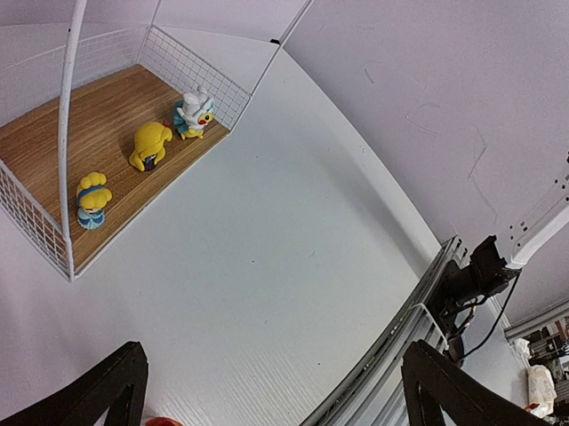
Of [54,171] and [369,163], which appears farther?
[369,163]

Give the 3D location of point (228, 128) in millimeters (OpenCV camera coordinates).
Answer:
(-72, -123, 450)

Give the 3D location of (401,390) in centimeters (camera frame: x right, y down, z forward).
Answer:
(16.3, 23.6, 32.2)

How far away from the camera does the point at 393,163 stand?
714 mm

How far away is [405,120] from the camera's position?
2.183ft

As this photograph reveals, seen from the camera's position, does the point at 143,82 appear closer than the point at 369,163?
Yes

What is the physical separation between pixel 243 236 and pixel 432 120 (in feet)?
1.77

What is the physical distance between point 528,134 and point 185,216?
680 mm

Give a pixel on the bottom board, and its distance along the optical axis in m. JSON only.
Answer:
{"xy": [93, 129], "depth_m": 0.301}

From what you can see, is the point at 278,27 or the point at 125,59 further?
the point at 278,27

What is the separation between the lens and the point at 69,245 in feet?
0.56

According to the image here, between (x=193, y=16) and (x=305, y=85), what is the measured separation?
32.4 cm

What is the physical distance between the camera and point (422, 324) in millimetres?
417

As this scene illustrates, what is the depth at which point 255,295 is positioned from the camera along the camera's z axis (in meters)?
0.31

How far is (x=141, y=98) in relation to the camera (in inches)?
14.57

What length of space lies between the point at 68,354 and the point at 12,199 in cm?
13.8

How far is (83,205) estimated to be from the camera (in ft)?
0.69

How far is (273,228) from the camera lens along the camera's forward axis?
382mm
